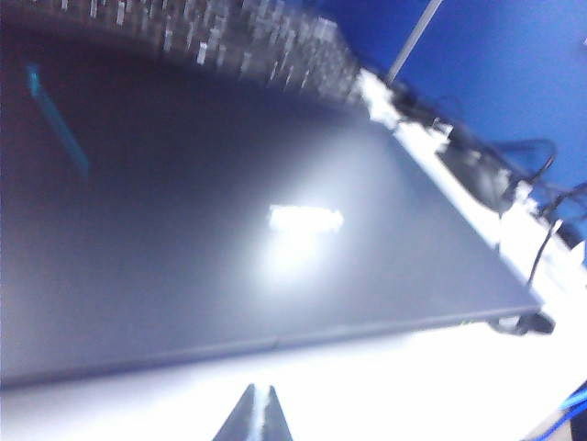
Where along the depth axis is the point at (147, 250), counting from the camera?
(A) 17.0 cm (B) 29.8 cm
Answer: (A) 17.0 cm
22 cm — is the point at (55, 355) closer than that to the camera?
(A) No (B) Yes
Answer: (B) Yes
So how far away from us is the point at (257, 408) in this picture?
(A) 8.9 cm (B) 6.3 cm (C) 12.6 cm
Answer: (A) 8.9 cm
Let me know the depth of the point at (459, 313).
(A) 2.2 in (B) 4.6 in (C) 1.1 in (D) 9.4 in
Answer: (D) 9.4 in
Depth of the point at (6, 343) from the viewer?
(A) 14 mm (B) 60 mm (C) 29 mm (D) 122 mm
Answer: (D) 122 mm
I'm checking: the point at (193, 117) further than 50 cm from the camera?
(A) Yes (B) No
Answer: (B) No
